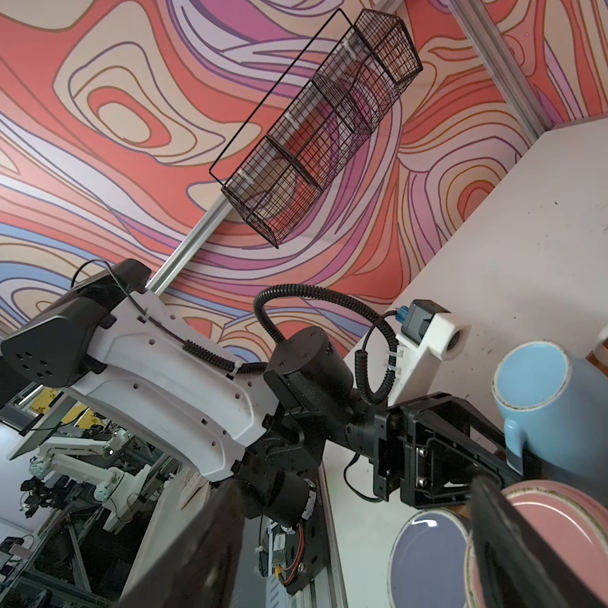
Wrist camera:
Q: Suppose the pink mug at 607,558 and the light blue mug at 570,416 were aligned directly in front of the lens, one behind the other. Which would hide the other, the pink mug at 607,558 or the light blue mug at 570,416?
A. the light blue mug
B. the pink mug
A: B
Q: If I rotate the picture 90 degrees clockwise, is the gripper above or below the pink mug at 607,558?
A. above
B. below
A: A
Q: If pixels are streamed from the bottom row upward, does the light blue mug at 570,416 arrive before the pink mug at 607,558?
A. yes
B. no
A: B
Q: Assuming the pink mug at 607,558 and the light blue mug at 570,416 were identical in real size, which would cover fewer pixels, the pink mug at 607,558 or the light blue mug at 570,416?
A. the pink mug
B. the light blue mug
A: B
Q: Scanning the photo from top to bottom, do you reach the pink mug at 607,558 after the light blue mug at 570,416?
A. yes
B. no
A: A
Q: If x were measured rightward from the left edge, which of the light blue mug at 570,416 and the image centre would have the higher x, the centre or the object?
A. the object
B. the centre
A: A
